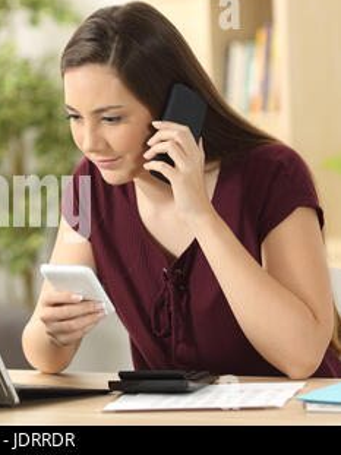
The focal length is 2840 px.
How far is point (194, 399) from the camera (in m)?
3.496
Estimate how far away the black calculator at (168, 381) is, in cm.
354.2
